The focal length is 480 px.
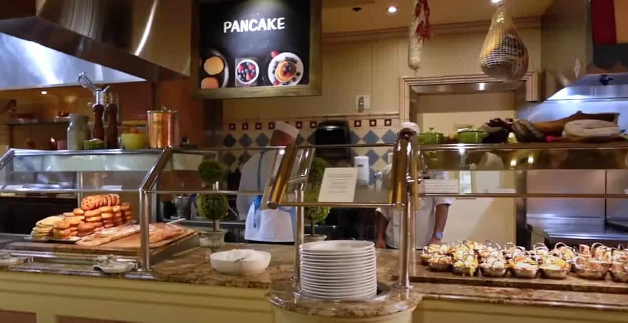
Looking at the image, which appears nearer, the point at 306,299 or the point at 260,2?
the point at 306,299

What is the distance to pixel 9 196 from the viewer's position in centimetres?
470

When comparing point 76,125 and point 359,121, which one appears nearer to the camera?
point 76,125

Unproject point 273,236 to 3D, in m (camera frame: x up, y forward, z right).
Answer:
(-0.55, 3.55, -0.30)

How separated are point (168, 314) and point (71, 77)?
6.50 feet

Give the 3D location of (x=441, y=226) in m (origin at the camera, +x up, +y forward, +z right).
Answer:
(-0.48, 3.52, 0.94)

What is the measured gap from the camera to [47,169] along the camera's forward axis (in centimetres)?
234

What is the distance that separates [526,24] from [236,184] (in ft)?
9.15

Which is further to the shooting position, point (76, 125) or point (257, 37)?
point (257, 37)

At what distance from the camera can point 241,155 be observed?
4.07 metres

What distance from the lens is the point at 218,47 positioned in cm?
308

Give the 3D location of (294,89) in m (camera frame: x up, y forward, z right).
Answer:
(0.44, 2.91, -0.12)

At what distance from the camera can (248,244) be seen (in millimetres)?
2566

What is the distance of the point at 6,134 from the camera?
17.6 ft

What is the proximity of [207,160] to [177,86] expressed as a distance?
214 centimetres

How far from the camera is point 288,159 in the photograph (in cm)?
188

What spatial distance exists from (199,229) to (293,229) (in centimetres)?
80

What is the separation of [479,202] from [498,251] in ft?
7.85

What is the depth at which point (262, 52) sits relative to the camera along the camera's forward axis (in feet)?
9.81

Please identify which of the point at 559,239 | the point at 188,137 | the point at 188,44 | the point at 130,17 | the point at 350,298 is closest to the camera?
the point at 350,298

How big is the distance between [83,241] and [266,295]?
1.10 m

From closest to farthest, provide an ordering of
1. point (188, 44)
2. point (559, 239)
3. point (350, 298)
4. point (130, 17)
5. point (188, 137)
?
point (350, 298)
point (130, 17)
point (188, 44)
point (559, 239)
point (188, 137)

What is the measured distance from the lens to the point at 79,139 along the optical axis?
2432 millimetres
